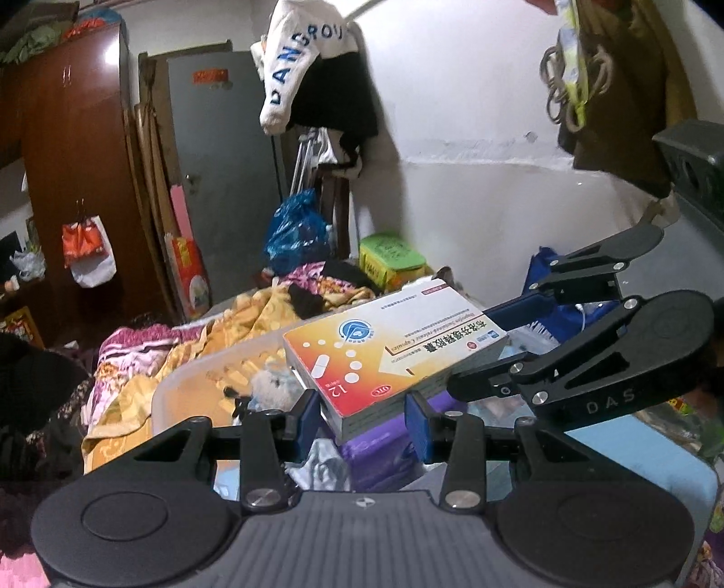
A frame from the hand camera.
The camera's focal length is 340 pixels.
dist the spot at pixel 533,181 to the spot at pixel 520,269? Measure in m. Number only.
=> 0.25
Ranking the spot at pixel 196,192 and the spot at pixel 533,181 by distance from the camera, which comes out farther?
=> spot at pixel 196,192
What's the z-distance of the spot at pixel 145,142 from the camera? Measure in m. Number only.
=> 1.77
Guess how far the spot at pixel 186,296 is from the lens. Measure in m. Number only.
=> 2.16
Compute the depth of the spot at pixel 520,269 in camera coordinates. Measure in m. Number only.
=> 0.87
Which object lies further away from the lens, the spot at pixel 173,211 or the spot at pixel 581,296?
=> spot at pixel 173,211
